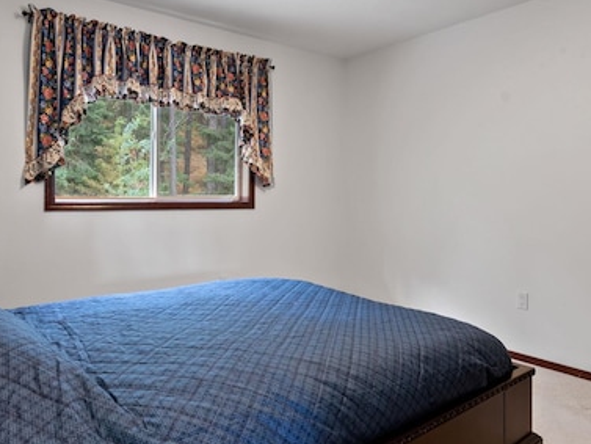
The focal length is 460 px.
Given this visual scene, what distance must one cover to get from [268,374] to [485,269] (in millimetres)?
2564

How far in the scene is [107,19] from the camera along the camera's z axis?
3.01 m

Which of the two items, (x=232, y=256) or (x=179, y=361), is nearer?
(x=179, y=361)

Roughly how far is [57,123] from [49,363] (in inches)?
86.1

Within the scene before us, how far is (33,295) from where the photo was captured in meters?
2.82

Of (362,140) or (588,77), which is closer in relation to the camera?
(588,77)

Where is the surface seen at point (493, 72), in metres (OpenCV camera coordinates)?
(1.40, -1.06, 3.27)

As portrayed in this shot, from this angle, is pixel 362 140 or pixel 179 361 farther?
pixel 362 140

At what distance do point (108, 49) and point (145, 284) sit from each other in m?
1.58

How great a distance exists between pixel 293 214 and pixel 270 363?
110 inches

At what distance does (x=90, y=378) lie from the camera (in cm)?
118

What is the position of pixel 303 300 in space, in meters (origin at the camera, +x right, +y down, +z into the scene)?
(0.03, 0.35, 2.12)

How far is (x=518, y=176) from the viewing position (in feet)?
10.4

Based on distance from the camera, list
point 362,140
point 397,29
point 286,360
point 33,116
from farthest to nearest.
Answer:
point 362,140 → point 397,29 → point 33,116 → point 286,360

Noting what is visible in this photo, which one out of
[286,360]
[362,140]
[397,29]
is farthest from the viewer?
[362,140]

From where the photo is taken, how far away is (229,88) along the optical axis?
139 inches

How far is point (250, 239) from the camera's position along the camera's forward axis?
148 inches

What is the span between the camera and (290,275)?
404cm

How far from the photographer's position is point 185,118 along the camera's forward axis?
11.4ft

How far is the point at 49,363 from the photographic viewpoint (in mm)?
1038

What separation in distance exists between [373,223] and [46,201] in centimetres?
260

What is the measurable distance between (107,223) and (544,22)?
3157mm

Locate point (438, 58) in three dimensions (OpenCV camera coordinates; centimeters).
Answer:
(111, -128, 361)
